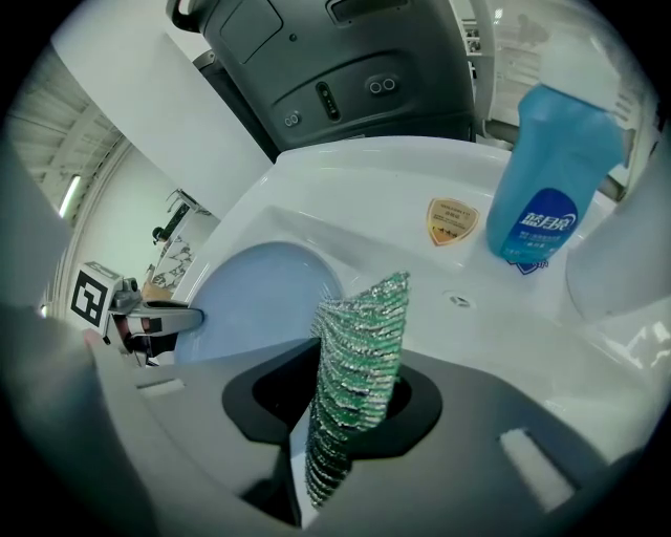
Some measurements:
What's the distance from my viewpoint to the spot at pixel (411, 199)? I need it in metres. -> 0.122 metres
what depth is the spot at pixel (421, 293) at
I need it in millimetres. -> 125 millimetres
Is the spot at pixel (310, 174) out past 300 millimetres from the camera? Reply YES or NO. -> NO
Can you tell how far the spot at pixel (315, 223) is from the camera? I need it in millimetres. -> 179 millimetres
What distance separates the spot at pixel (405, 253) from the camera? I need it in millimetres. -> 112 millimetres
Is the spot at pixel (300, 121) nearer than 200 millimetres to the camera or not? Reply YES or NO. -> NO
